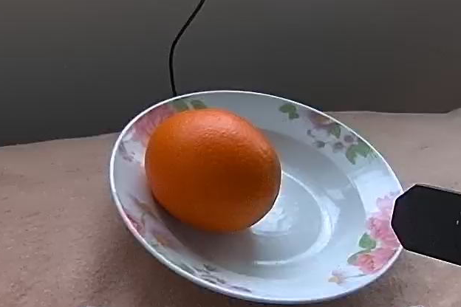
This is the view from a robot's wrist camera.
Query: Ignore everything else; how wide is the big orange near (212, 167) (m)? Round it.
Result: 0.07m
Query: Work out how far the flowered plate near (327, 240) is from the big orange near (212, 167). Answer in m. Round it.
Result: 0.09m
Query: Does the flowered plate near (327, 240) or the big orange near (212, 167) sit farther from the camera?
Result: The flowered plate
